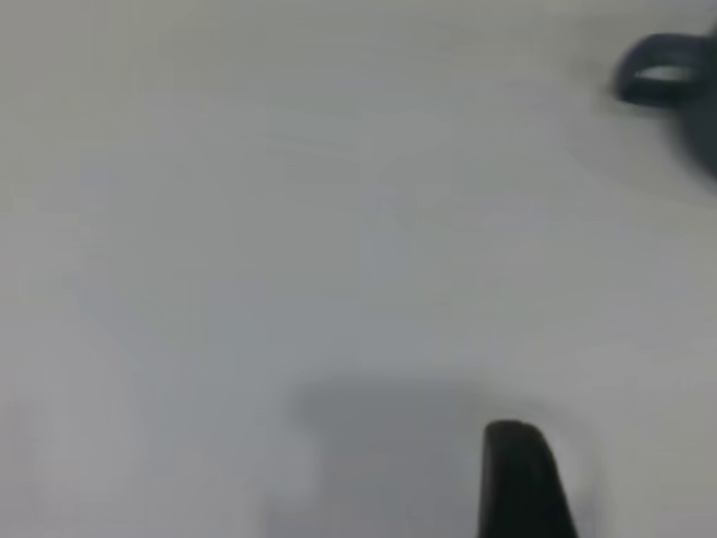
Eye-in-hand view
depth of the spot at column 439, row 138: 49 cm
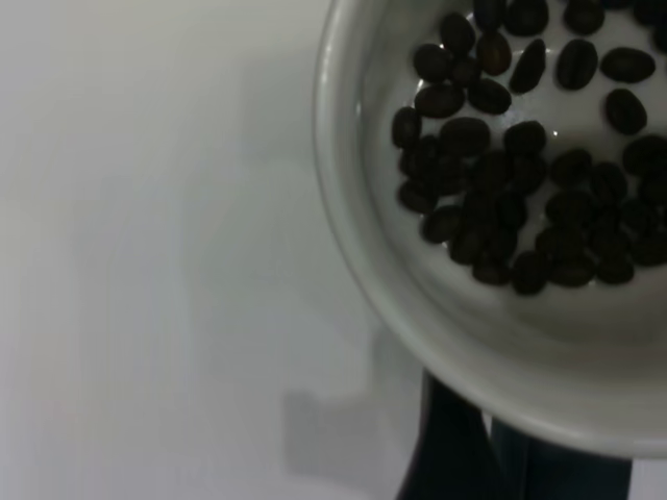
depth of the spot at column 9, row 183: 21 cm
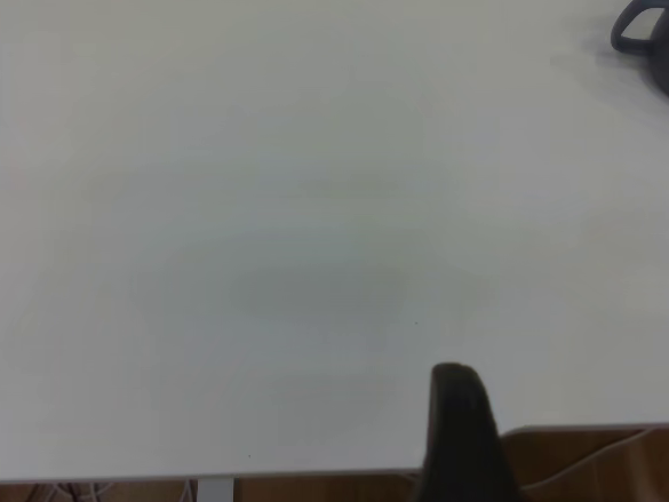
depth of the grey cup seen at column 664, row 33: 55 cm
